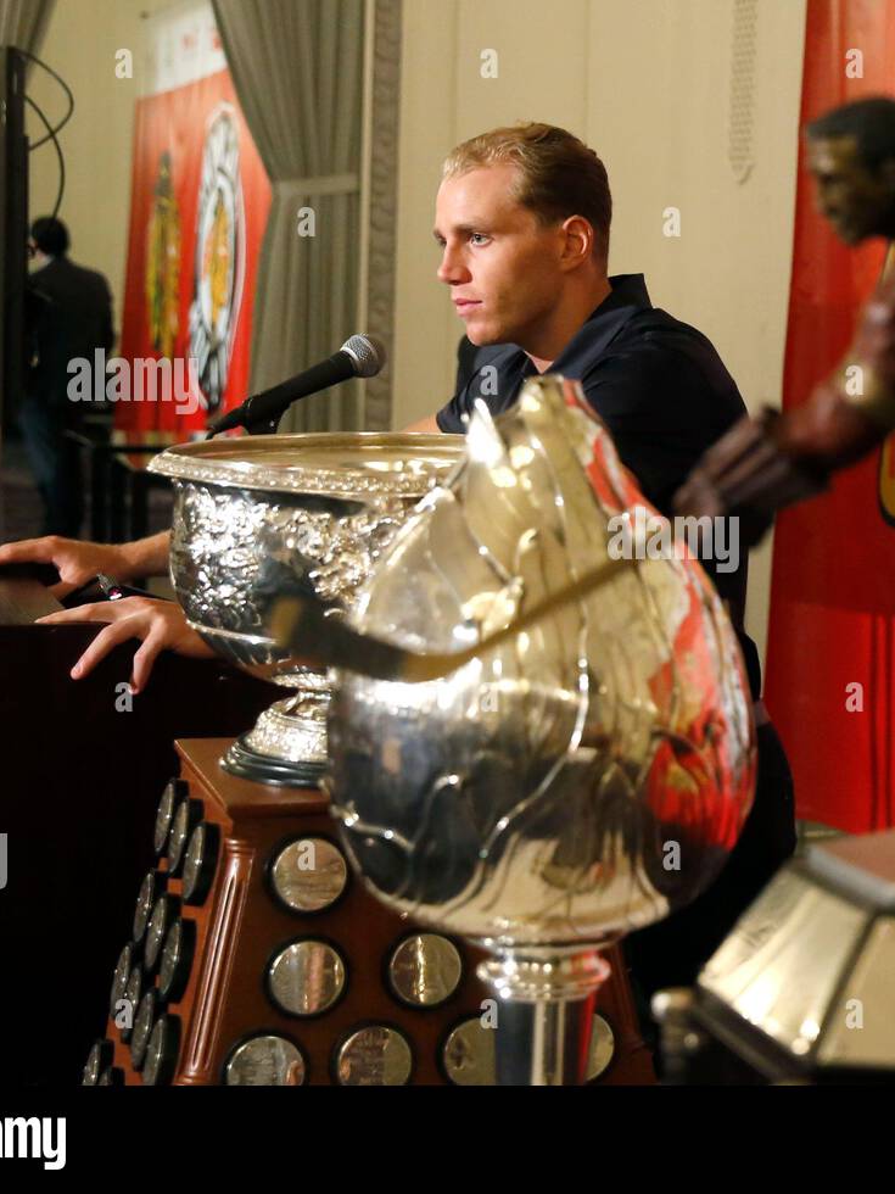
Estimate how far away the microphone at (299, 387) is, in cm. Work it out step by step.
Edge pixels: (211, 438), (375, 341)
Actual size parallel to the image plane ~ 16.9 cm
Size in the image = sqrt((375 - 211)**2 + (438 - 341)**2) = 191 px
Focal length ~ 1690 px
Distance = focal length * actual size / size in the image = 1690 * 16.9 / 191 = 149.5 cm
